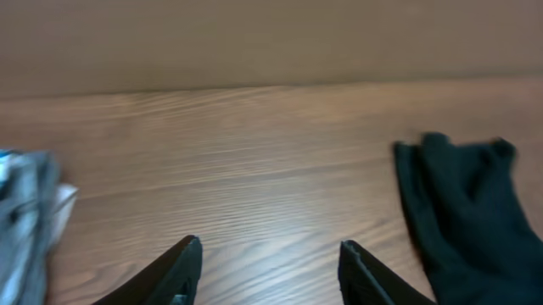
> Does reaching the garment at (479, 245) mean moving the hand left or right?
Right.
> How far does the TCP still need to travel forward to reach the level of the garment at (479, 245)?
20.6 cm.
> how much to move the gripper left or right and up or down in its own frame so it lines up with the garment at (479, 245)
28.0 cm to the right, then 20.2 cm down.
